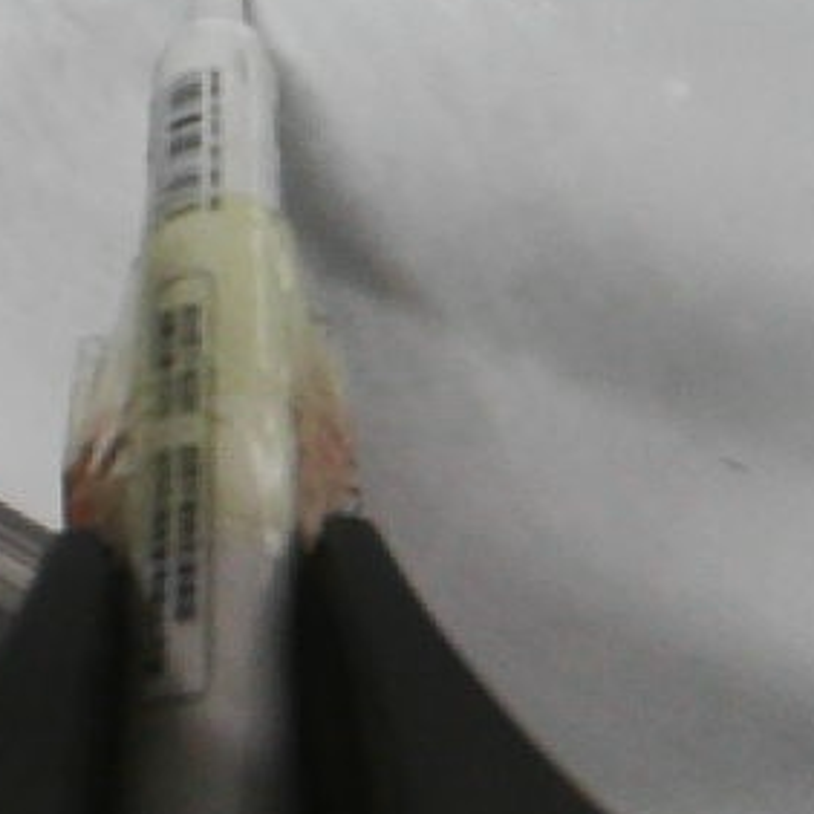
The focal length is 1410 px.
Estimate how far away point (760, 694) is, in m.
0.180
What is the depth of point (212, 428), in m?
0.116
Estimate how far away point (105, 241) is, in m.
0.211
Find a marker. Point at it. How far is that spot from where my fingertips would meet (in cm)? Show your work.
Where the fingertips would meet: at (207, 633), depth ~ 11.7 cm
Marker: at (209, 445), depth ~ 11.5 cm
Forward = object depth - fingertip depth = 11.5 - 11.7 = -0.2 cm
Right of the fingertips ~ 0.0 cm
Down from the fingertips ~ -1.6 cm
Total distance = sqrt(forward**2 + right**2 + down**2) = sqrt((-0.2)**2 + 0.0**2 + (-1.6)**2) = 1.6 cm
